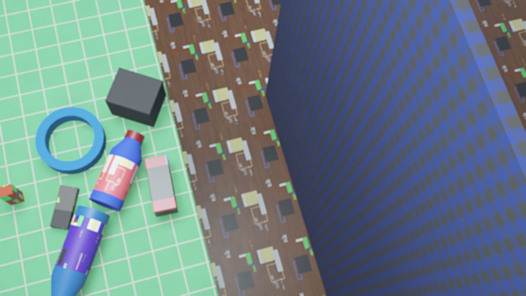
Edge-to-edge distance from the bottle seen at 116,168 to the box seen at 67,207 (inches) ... 1.0
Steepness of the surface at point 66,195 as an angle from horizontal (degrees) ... 0
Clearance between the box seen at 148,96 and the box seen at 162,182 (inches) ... 2.4
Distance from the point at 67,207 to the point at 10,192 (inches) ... 3.3
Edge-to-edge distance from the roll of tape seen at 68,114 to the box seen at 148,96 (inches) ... 0.9
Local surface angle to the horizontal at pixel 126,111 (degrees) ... 89
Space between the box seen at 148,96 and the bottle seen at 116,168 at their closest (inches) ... 1.0
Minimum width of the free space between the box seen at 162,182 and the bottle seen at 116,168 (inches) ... 0.2
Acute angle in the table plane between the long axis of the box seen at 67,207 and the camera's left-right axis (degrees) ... 82
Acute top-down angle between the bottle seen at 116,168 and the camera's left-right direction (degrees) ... 71
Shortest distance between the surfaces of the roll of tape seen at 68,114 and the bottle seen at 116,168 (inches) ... 0.7
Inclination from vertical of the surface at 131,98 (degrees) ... 90
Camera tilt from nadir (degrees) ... 18
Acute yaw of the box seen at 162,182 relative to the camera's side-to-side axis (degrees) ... 77
